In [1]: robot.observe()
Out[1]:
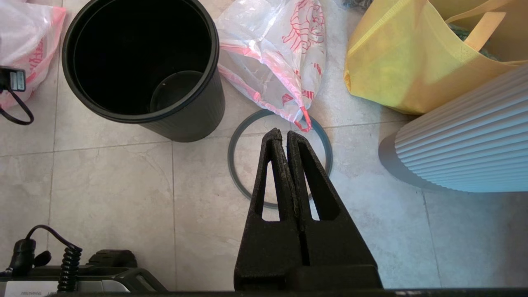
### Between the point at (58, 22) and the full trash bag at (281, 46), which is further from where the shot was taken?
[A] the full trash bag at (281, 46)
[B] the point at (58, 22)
[B] the point at (58, 22)

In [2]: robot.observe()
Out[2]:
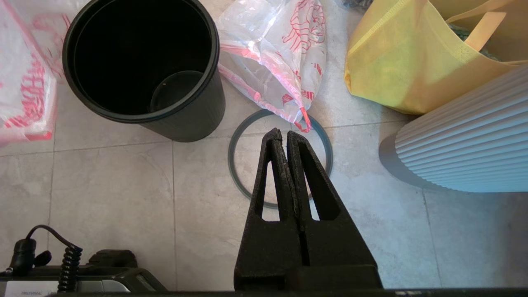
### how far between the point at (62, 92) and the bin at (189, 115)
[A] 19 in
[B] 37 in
[A] 19 in

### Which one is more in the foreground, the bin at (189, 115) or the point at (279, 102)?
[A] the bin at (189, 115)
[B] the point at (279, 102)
[A] the bin at (189, 115)

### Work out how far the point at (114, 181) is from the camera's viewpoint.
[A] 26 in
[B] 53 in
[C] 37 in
[A] 26 in

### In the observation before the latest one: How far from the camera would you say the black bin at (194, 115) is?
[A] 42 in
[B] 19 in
[B] 19 in

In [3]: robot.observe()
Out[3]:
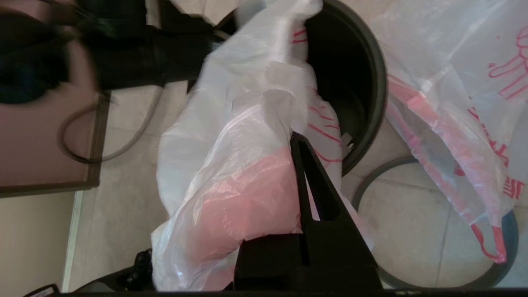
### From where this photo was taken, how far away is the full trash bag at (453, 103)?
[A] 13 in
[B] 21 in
[A] 13 in

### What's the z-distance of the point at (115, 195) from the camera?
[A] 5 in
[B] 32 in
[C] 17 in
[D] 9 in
[B] 32 in

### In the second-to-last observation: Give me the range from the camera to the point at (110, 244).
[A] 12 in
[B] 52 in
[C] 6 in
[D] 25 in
[D] 25 in

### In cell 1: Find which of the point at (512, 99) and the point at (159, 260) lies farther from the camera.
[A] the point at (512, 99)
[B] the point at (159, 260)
[B] the point at (159, 260)

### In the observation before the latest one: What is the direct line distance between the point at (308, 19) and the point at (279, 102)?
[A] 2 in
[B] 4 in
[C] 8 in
[C] 8 in

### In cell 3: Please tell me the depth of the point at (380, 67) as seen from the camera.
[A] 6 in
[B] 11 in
[B] 11 in

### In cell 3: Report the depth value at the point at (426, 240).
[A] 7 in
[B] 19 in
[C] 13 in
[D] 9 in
[B] 19 in

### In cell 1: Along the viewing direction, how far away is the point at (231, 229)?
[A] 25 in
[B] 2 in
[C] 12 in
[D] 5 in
[A] 25 in

